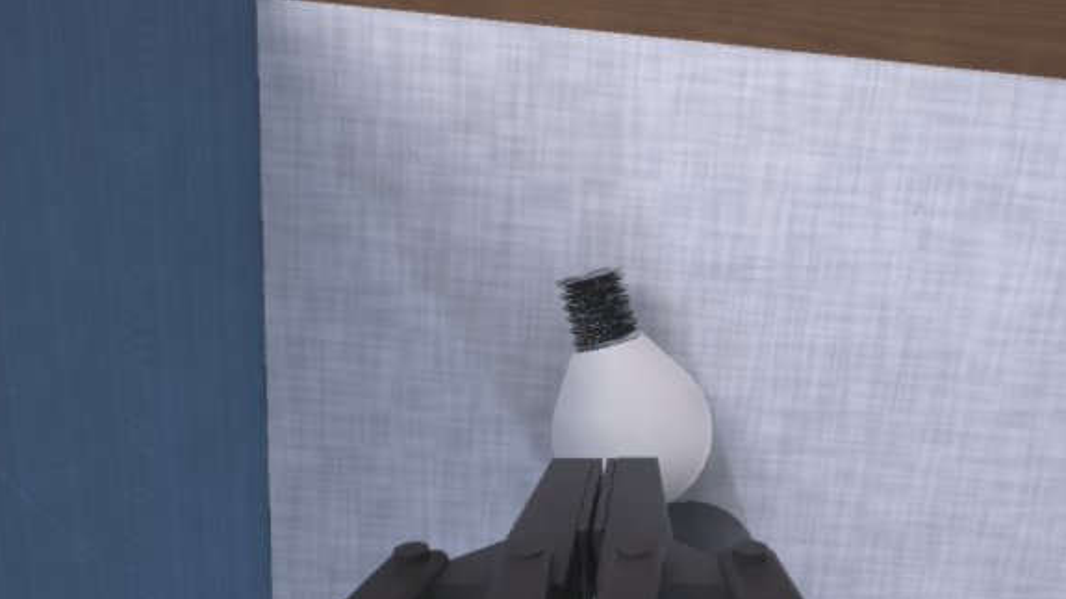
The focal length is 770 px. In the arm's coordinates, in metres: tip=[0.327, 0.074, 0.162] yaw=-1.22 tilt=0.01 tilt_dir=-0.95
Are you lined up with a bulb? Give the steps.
Bulb: at (625, 388)
Spot straight below the gripper: (622, 380)
Offset right in the image ~ 0.001 m
Offset up in the image ~ -0.003 m
Image right, in the arm's axes = (cos(yaw), sin(yaw)) = (cos(-1.22), sin(-1.22)) = (0.344, -0.939)
Image up, in the arm's axes = (-sin(yaw), cos(yaw)) = (0.939, 0.344)
Move = offset right * image right + offset up * image up = 0.001 * (0.344, -0.939) + (-0.003) * (0.939, 0.344) = (-0.002, -0.002) m
Goal = tip + move = (0.327, 0.074) + (-0.002, -0.002) = (0.325, 0.072) m
Length of the move = sqrt((-0.002)**2 + (-0.002)**2) = 0.003 m
Lined up (within 0.02 m)? 0.003 < 0.02, so yes
